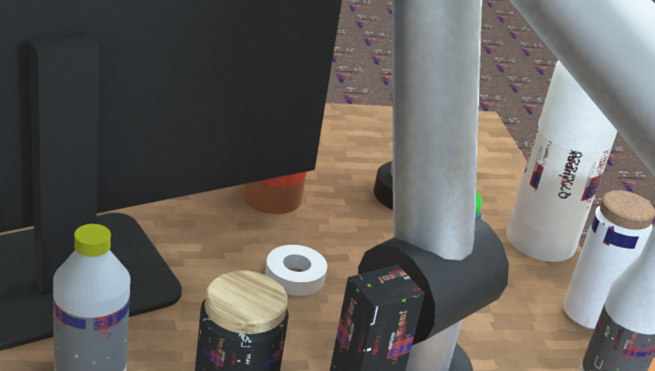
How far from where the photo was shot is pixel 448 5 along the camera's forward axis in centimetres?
74.5

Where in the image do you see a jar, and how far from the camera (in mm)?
(607,253), 1006 mm

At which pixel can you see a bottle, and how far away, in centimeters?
(561, 172), 110.0 centimeters

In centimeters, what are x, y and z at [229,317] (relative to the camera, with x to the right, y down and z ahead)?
(-8.4, 11.3, 81.8)

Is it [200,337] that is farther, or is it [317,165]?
[317,165]

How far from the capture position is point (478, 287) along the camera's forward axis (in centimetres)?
84.5

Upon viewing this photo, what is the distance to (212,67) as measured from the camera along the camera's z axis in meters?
0.96

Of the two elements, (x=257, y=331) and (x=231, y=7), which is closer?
(x=257, y=331)

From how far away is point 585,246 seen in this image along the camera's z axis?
3.386 feet

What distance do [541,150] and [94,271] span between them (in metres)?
0.55

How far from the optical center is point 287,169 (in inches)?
42.97

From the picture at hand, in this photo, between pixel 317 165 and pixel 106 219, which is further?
pixel 317 165

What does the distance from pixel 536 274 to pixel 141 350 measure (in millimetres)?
478

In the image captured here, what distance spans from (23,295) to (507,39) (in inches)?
122.02

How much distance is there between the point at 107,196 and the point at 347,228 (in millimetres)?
312

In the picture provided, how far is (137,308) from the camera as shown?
971 mm

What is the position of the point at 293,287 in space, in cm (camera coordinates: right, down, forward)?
(-3.6, 11.0, 103.3)

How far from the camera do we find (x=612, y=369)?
91.2cm

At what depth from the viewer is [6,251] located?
101.6 centimetres
